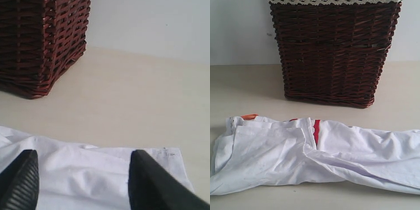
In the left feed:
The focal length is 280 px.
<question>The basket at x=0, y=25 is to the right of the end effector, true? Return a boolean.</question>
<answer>false</answer>
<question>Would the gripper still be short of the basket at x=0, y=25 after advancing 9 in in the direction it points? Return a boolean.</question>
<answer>true</answer>
